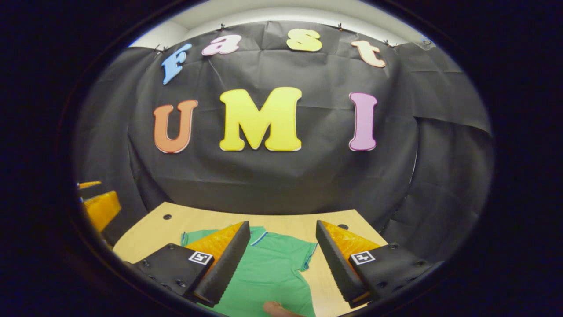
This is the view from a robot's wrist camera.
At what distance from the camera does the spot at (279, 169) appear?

Estimated at 23.5 inches.

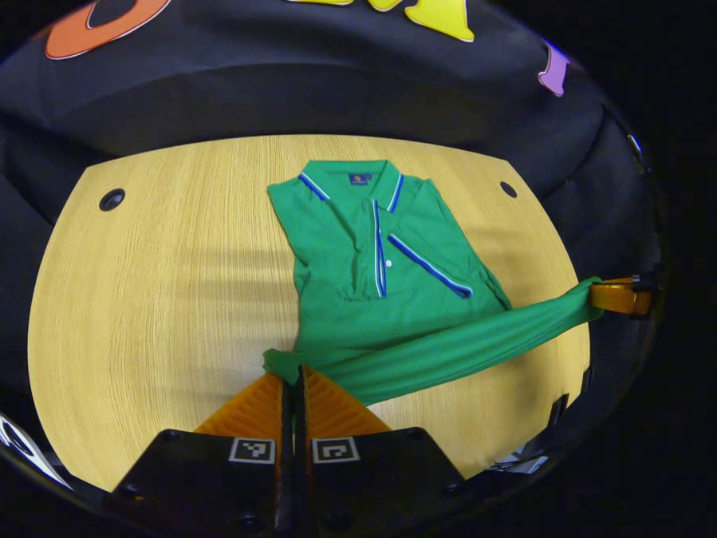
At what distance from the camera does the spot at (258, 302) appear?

Estimated at 10.6 inches.

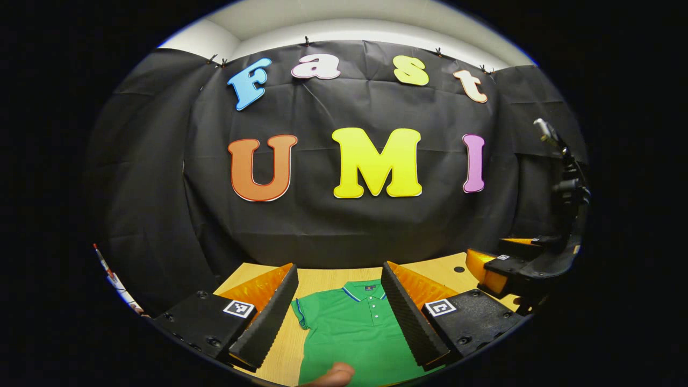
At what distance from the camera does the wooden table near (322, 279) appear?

Estimated at 22.3 inches.

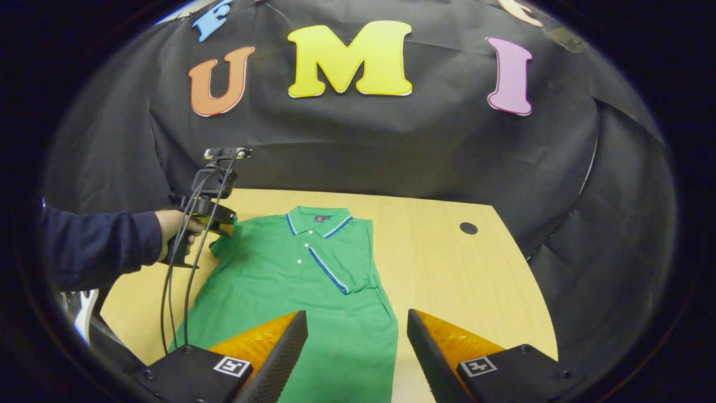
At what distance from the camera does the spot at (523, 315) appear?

Estimated at 10.8 inches.

